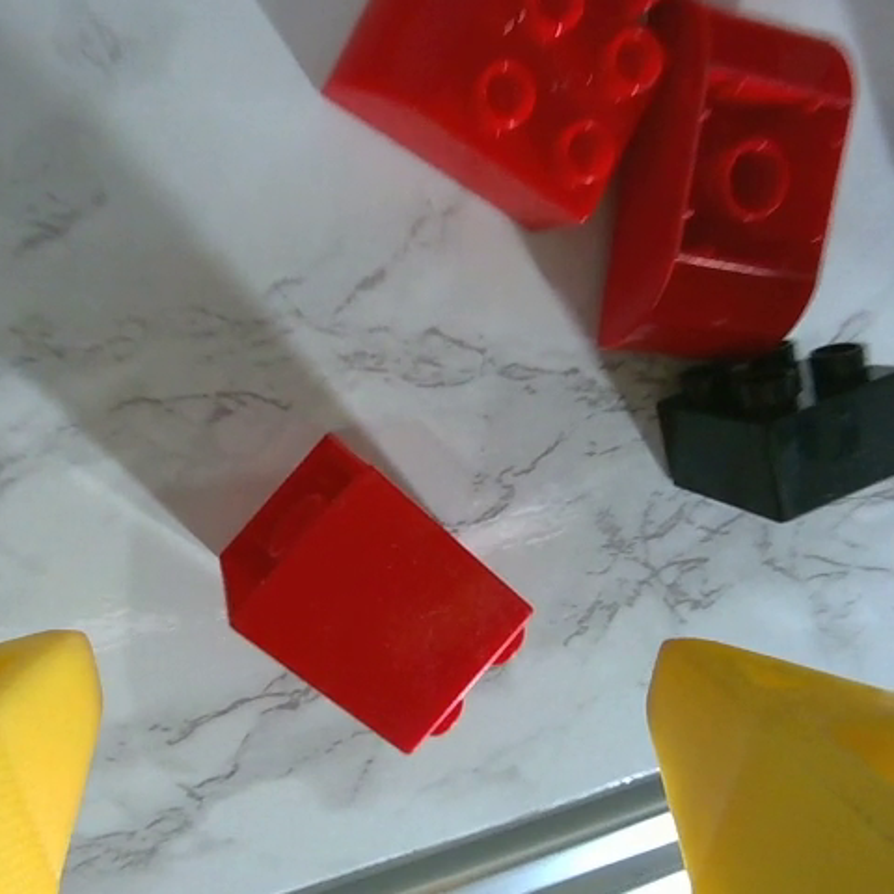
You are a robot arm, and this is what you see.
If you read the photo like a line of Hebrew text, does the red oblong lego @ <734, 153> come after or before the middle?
Before.
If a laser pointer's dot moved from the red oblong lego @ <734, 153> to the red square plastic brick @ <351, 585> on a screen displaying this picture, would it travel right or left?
Left.
